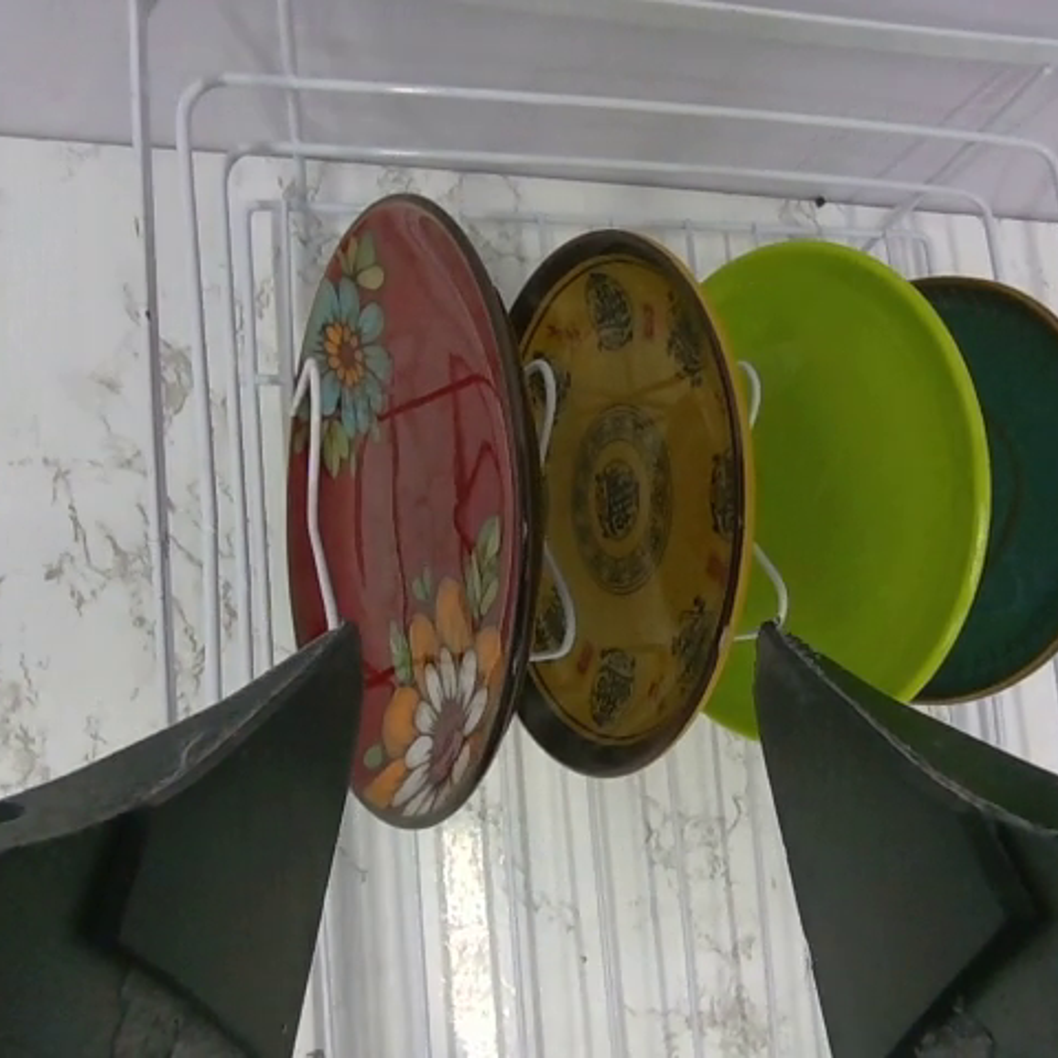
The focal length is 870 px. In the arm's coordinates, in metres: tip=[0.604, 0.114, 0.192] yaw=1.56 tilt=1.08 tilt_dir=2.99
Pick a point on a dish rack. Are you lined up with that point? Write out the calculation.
Dish rack: at (578, 915)
Going straight down, the gripper lands at: (524, 658)
Offset right in the image ≈ 0.052 m
Offset up in the image ≈ -0.084 m
Image right, in the arm's axes = (cos(yaw), sin(yaw)) = (cos(1.56), sin(1.56)) = (0.011, 1.000)
Image up, in the arm's axes = (-sin(yaw), cos(yaw)) = (-1.000, 0.011)
Move = offset right × image right + offset up × image up = 0.052 × (0.011, 1.000) + (-0.084) × (-1.000, 0.011) = (0.085, 0.051) m
New position = tip + move = (0.604, 0.114) + (0.085, 0.051) = (0.689, 0.165) m
Length of the move = √(0.085² + 0.051²) = 0.099 m
Lined up (within 0.02 m)? 0.099 ≥ 0.02, so no
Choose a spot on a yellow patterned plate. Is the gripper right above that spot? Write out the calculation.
Yellow patterned plate: at (646, 501)
Going straight down, the gripper lands at: (524, 658)
Offset right in the image ≈ 0.044 m
Offset up in the image ≈ 0.044 m
Image right, in the arm's axes = (cos(yaw), sin(yaw)) = (cos(1.56), sin(1.56)) = (0.011, 1.000)
Image up, in the arm's axes = (-sin(yaw), cos(yaw)) = (-1.000, 0.011)
Move = offset right × image right + offset up × image up = 0.044 × (0.011, 1.000) + 0.044 × (-1.000, 0.011) = (-0.044, 0.044) m
New position = tip + move = (0.604, 0.114) + (-0.044, 0.044) = (0.560, 0.158) m
Length of the move = √((-0.044)² + 0.044²) = 0.062 m
Lined up (within 0.02 m)? 0.062 ≥ 0.02, so no
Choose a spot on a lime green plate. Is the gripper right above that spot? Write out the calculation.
Lime green plate: at (867, 435)
Going straight down, the gripper lands at: (524, 658)
Offset right in the image ≈ 0.100 m
Offset up in the image ≈ 0.062 m
Image right, in the arm's axes = (cos(yaw), sin(yaw)) = (cos(1.56), sin(1.56)) = (0.011, 1.000)
Image up, in the arm's axes = (-sin(yaw), cos(yaw)) = (-1.000, 0.011)
Move = offset right × image right + offset up × image up = 0.100 × (0.011, 1.000) + 0.062 × (-1.000, 0.011) = (-0.061, 0.101) m
New position = tip + move = (0.604, 0.114) + (-0.061, 0.101) = (0.543, 0.215) m
Length of the move = √((-0.061)² + 0.101²) = 0.118 m
Lined up (within 0.02 m)? 0.118 ≥ 0.02, so no
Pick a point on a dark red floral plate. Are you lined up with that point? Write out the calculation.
Dark red floral plate: at (411, 373)
Going straight down, the gripper lands at: (524, 658)
Offset right in the image ≈ -0.022 m
Offset up in the image ≈ 0.070 m
Image right, in the arm's axes = (cos(yaw), sin(yaw)) = (cos(1.56), sin(1.56)) = (0.011, 1.000)
Image up, in the arm's axes = (-sin(yaw), cos(yaw)) = (-1.000, 0.011)
Move = offset right × image right + offset up × image up = -0.022 × (0.011, 1.000) + 0.070 × (-1.000, 0.011) = (-0.070, -0.021) m
New position = tip + move = (0.604, 0.114) + (-0.070, -0.021) = (0.534, 0.093) m
Length of the move = √((-0.070)² + (-0.021)²) = 0.073 m
Lined up (within 0.02 m)? 0.073 ≥ 0.02, so no
